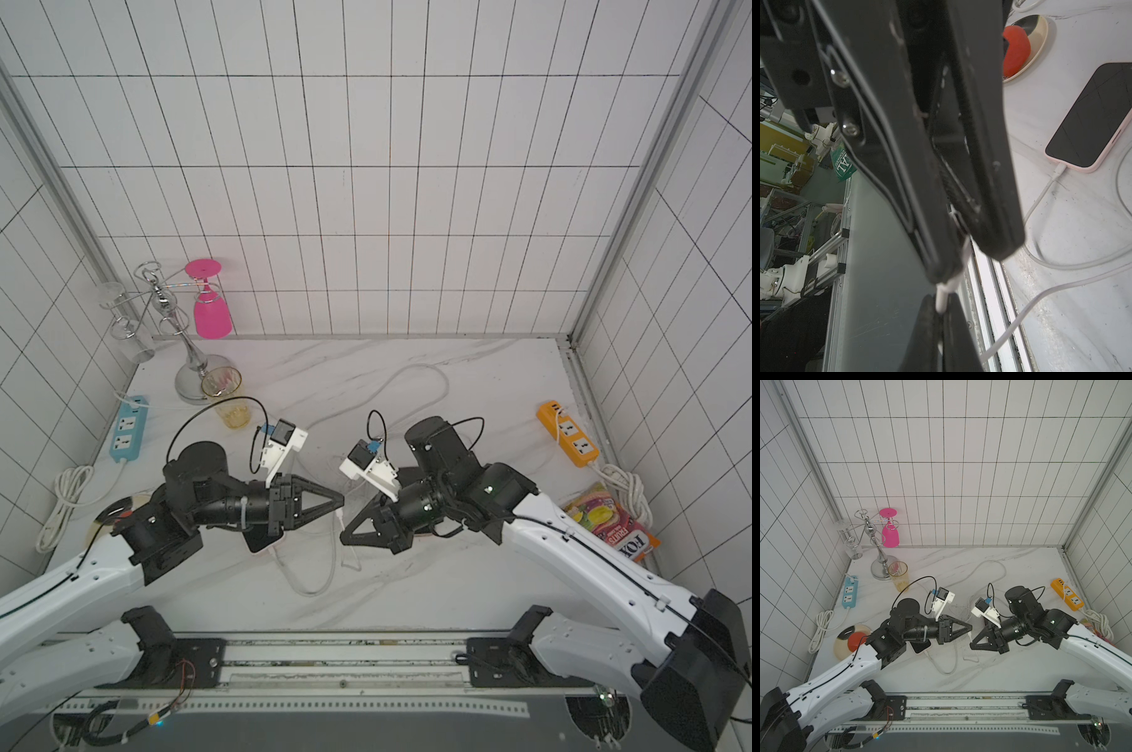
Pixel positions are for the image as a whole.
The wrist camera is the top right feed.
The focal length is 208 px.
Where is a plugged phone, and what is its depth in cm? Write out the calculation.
Location: (1102, 115)
Edge pixels: (1079, 95), (1126, 126)
Size in the image = √((1126 − 1079)² + (126 − 95)²) = 56 px
Physical size ≈ 8.1 cm
Depth = focal length × physical size ÷ size in the image = 208 × 8.1 ÷ 56 = 30.1 cm
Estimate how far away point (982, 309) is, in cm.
31.9
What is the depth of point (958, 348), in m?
0.064
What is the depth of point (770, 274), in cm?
78.4
